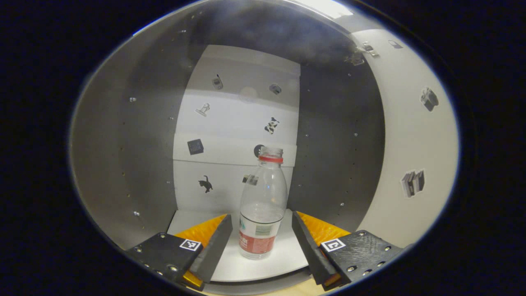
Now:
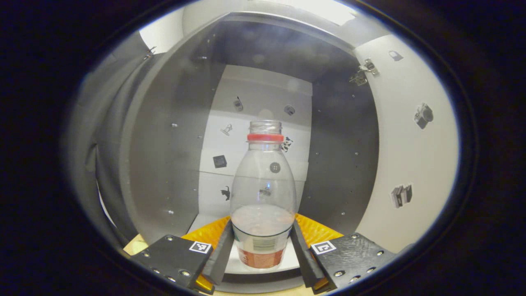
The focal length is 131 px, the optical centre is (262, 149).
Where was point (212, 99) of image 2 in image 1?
[188, 78]
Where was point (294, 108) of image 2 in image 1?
[280, 87]
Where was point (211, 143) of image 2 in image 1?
[186, 126]
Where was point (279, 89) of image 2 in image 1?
[264, 68]
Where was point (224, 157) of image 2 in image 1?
[200, 141]
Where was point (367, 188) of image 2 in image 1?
[371, 174]
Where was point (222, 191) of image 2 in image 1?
[201, 182]
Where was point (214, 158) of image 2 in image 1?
[189, 143]
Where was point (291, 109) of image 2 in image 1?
[277, 88]
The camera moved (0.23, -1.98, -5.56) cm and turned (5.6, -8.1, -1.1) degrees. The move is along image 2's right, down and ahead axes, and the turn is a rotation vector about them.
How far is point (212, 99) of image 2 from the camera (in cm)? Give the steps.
In image 1: (188, 78)
Lens distortion: too large to triangulate
Estimated depth: about 39.1 cm
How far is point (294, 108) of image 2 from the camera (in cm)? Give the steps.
In image 1: (280, 87)
Lens distortion: too large to triangulate
Estimated depth: about 46.7 cm
